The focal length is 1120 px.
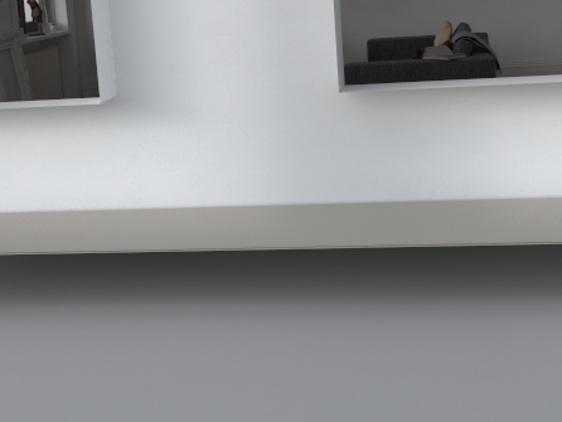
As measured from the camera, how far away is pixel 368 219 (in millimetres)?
6133

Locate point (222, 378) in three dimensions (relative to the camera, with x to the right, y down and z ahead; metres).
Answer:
(-0.29, 0.81, 5.46)

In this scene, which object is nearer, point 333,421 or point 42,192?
point 333,421

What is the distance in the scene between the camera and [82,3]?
1315 centimetres

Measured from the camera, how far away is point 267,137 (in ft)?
20.1

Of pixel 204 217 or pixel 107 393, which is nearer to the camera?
pixel 107 393

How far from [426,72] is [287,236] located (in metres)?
3.45

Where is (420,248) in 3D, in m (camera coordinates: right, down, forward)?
(0.92, 0.25, 7.52)

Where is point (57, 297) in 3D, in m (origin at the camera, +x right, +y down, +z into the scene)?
(-1.39, 0.54, 6.93)

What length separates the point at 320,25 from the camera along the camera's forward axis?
5926 millimetres

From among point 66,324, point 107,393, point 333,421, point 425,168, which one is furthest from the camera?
point 66,324

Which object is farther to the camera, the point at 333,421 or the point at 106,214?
the point at 106,214

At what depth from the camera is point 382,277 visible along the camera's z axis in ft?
22.7

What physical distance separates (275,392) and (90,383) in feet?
3.08

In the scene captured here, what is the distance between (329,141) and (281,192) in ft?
1.28

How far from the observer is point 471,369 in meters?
5.38

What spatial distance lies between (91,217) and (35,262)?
157 cm

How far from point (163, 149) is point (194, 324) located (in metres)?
0.99

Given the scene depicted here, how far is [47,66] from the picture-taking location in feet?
41.4

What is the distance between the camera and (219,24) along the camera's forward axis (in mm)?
6008

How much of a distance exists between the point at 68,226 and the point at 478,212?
231 centimetres

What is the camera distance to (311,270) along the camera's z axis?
7.18 m

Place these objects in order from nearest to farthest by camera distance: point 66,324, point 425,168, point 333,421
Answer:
1. point 333,421
2. point 425,168
3. point 66,324
